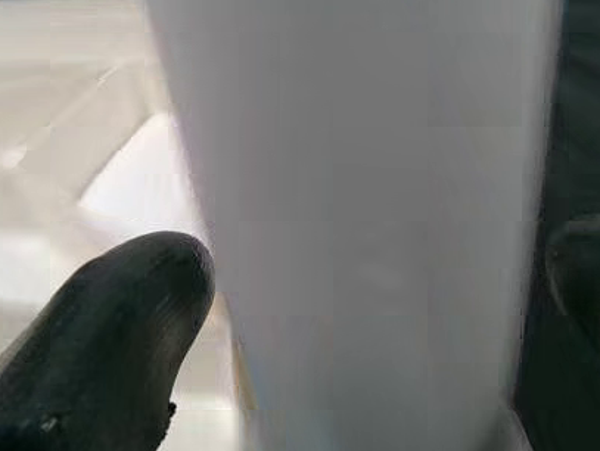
Input: From where this photo was taken, how far away is the point at <593, 322>?
Output: 3.3 in
Input: Does the gap between the lens and the point at <46, 345> exceed 1 in? Return a boolean.
Output: True
Input: What's the depth to the point at <204, 254>?
Output: 4.2 in
Input: If I'm looking through this camera, how far away is the point at <137, 445>?
Output: 2.8 in
Input: Given 1.9 in, is the point at <109, 308> nearer the camera than that? Return a boolean.
Output: False
